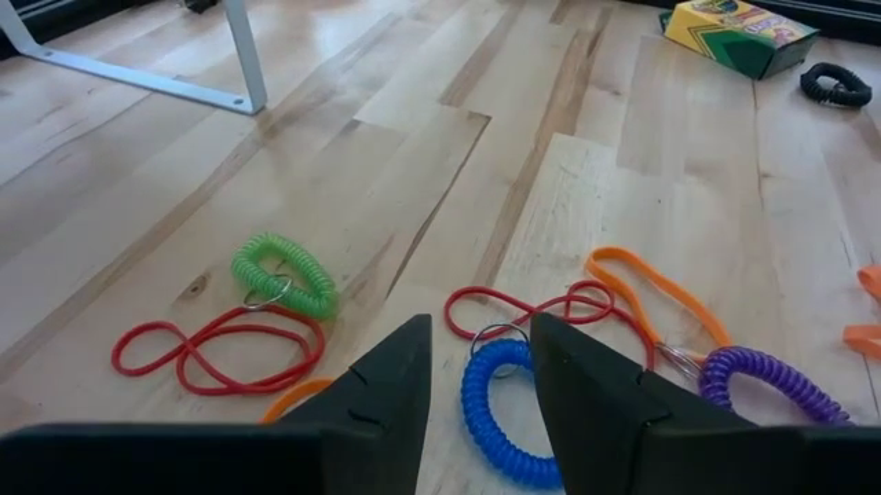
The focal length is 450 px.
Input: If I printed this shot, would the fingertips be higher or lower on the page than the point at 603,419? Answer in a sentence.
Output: In the shot, the fingertips appear higher than the point at 603,419.
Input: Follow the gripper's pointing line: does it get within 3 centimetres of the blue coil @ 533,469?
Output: Nope
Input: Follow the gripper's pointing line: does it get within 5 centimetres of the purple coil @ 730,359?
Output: Nope
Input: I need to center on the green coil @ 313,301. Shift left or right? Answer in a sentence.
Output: For the green coil @ 313,301, it's left.
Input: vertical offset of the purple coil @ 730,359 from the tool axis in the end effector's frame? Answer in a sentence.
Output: Move 4.7 centimetres down.
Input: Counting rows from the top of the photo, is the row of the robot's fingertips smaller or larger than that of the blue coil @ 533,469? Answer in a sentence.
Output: The row number is smaller for the robot's fingertips.
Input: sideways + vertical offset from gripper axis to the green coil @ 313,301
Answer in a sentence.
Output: It's 6.9 centimetres left and 3.3 centimetres down in the gripper's frame.
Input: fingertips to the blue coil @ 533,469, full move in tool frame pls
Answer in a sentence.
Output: Measured from the fingertips in the gripper's frame, the blue coil @ 533,469 lies 2.1 centimetres right, 6.8 centimetres down and 2.3 centimetres forward.
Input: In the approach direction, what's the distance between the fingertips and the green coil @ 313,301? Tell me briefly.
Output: Approx. 8.2 centimetres.
